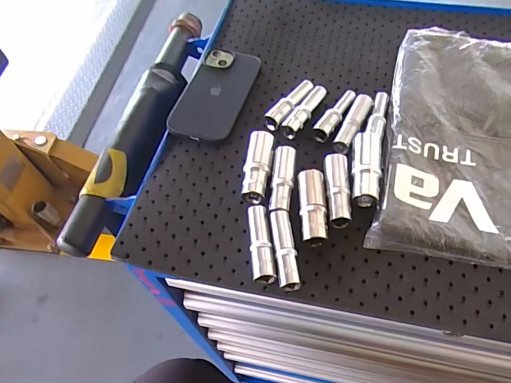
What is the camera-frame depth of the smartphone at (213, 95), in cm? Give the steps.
Edge pixels: (233, 52), (192, 139)
True span parallel to the image plane ≈ 11.9 cm
Apparent span = √((233 - 192)² + (139 - 52)²) = 96 px
Focal length ≈ 390 px
Distance = focal length × true span / apparent span = 390 × 11.9 / 96 = 48.3 cm
